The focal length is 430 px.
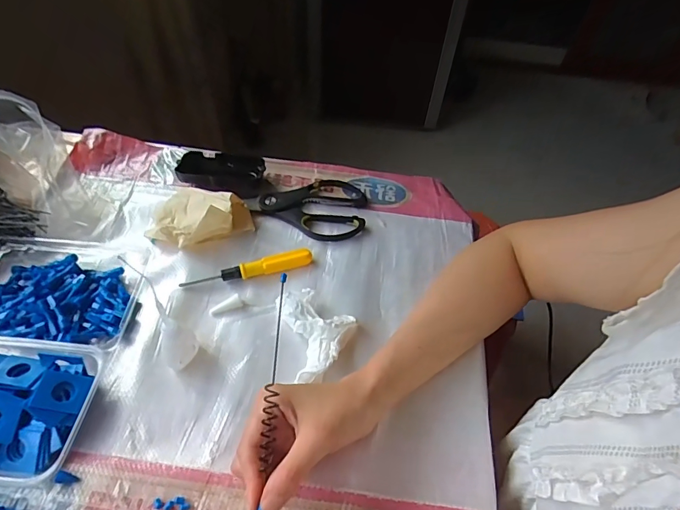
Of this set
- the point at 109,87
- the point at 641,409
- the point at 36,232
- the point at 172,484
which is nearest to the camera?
the point at 641,409

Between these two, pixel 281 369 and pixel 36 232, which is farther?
pixel 36 232

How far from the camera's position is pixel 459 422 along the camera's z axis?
0.395 meters

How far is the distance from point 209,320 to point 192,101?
4.856 ft

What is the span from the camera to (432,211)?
1.860 feet

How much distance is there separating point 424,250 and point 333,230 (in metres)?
0.114

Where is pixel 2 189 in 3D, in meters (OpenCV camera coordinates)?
(-0.412, -0.080, 0.522)

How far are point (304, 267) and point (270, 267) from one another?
38 mm

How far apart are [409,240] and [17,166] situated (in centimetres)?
47.7

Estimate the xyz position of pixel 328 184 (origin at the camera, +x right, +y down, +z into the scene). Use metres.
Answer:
(-0.015, -0.095, 0.577)

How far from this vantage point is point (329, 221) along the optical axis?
53.6cm

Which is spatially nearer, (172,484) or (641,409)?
(641,409)

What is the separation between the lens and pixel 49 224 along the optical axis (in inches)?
19.42

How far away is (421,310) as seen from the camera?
400 mm

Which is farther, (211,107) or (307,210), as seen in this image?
(211,107)

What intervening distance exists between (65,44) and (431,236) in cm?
141.6

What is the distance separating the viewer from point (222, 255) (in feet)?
1.645

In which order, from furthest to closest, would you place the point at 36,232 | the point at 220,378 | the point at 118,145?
1. the point at 118,145
2. the point at 36,232
3. the point at 220,378

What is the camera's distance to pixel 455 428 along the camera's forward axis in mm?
392

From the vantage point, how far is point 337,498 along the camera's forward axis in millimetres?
350

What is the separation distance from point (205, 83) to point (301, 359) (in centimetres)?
151.7

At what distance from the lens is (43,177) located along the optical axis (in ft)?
1.639

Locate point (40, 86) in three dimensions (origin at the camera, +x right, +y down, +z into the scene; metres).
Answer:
(-1.001, -0.566, 1.431)
